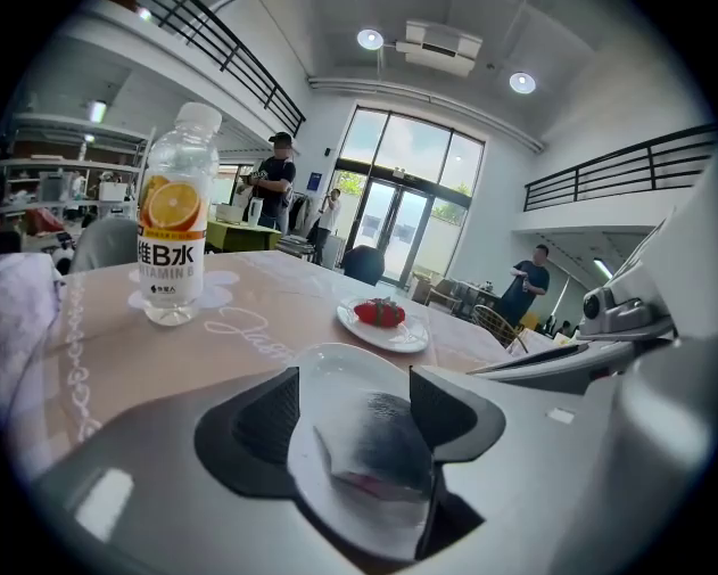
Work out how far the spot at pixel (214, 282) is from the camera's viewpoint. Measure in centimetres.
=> Looks like 21.1 centimetres.
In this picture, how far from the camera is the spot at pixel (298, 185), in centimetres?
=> It's 379.3 centimetres away.
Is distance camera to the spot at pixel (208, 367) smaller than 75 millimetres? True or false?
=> false
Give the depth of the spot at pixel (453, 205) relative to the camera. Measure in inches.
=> Estimated at 141.1 inches.
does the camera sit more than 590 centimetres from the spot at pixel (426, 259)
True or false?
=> false
